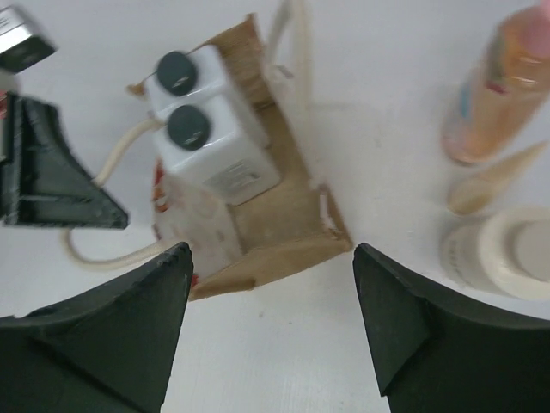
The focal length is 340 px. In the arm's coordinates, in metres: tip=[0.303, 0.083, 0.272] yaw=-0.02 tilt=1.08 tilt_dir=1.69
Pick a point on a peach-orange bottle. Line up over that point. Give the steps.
Peach-orange bottle: at (498, 87)
Where the gripper would land: (329, 262)
Gap right in the picture: about 0.140 m
Gap up in the picture: about 0.122 m
Picture right, in the arm's axes = (cos(yaw), sin(yaw)) = (cos(-0.02), sin(-0.02)) = (1.000, -0.020)
Picture up, in the arm's axes = (-sin(yaw), cos(yaw)) = (0.020, 1.000)
Move = gap right * picture right + gap up * picture up = 0.140 * (1.000, -0.020) + 0.122 * (0.020, 1.000) = (0.142, 0.119) m
Goal = tip + move = (0.303, 0.083) + (0.142, 0.119) = (0.445, 0.202) m
Length of the move = sqrt(0.142^2 + 0.119^2) = 0.185 m
Lined up already (within 0.02 m)? 0.185 >= 0.02, so no
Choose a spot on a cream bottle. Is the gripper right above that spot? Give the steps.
Cream bottle: at (502, 255)
Where the gripper would land: (329, 262)
Gap right in the picture: about 0.136 m
Gap up in the picture: about 0.002 m
Picture right, in the arm's axes = (cos(yaw), sin(yaw)) = (cos(-0.02), sin(-0.02)) = (1.000, -0.020)
Picture up, in the arm's axes = (-sin(yaw), cos(yaw)) = (0.020, 1.000)
Move = gap right * picture right + gap up * picture up = 0.136 * (1.000, -0.020) + 0.002 * (0.020, 1.000) = (0.136, -0.001) m
Goal = tip + move = (0.303, 0.083) + (0.136, -0.001) = (0.439, 0.082) m
Length of the move = sqrt(0.136^2 + (-0.001)^2) = 0.136 m
Lined up (within 0.02 m)? 0.136 >= 0.02, so no
